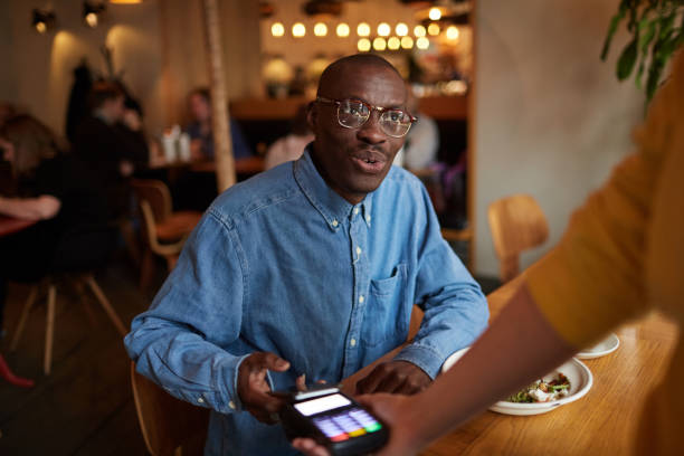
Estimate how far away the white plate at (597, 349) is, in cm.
123.0
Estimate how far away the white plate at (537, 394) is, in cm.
104.4
